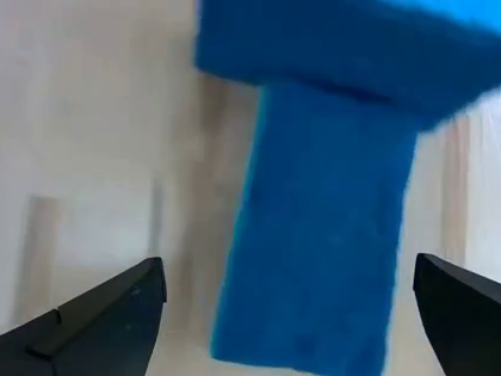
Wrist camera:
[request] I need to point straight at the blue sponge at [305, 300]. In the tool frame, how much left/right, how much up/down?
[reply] Right 0.006 meters, down 0.024 meters
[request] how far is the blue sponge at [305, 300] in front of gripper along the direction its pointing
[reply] 0.026 meters
